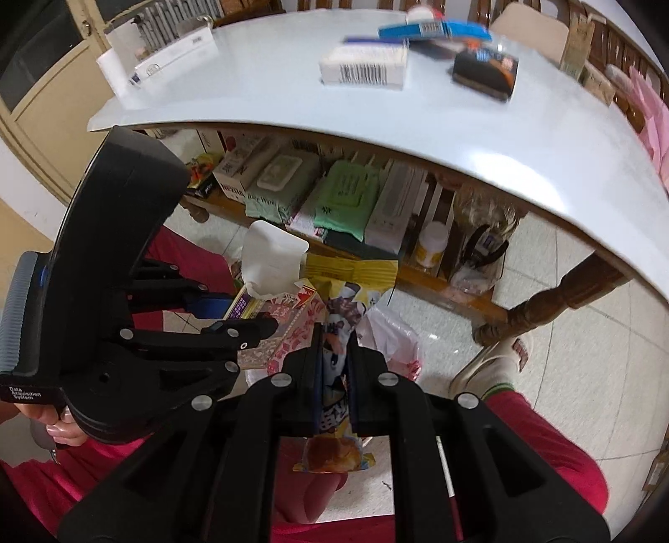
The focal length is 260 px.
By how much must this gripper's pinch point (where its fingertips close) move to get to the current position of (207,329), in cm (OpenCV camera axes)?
(-7.4, -0.2, 0.1)

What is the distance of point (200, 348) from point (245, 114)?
0.549 feet

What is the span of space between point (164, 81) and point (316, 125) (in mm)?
367

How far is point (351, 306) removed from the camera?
9.8 cm

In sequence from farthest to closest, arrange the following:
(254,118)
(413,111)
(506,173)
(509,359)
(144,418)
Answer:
(509,359) > (254,118) > (413,111) > (506,173) > (144,418)

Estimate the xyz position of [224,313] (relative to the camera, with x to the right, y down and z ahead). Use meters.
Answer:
(-0.077, 0.032, 0.166)

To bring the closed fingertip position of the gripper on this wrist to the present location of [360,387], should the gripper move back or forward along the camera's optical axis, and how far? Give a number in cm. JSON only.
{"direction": "back", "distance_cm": 5.3}

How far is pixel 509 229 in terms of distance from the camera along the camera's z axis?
0.411 meters

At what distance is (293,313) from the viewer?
182 millimetres

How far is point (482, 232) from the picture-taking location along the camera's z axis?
36.5 centimetres

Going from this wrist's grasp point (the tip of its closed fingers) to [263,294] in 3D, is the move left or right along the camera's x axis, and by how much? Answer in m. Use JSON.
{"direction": "left", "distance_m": 0.052}

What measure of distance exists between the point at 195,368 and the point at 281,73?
0.239 meters

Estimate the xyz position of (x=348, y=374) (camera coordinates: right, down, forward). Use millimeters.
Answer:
(5, 37, 84)

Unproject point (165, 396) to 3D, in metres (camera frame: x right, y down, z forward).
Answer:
(-0.065, 0.049, 0.074)

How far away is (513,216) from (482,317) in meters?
0.211

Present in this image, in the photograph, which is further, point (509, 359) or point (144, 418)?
point (509, 359)

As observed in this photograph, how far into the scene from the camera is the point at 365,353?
3.71 inches

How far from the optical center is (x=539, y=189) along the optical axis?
10.8cm

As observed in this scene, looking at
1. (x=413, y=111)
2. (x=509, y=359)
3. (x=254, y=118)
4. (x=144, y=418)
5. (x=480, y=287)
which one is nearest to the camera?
(x=144, y=418)

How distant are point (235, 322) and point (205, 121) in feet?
0.574

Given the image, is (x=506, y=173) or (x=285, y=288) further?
(x=285, y=288)

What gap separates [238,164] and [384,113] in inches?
17.11

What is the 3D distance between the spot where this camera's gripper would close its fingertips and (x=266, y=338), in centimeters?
6.8

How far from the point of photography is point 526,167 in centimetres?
11.1

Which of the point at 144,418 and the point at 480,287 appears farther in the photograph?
the point at 480,287

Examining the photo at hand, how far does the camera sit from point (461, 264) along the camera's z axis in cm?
38.4

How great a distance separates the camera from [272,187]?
47.5 cm
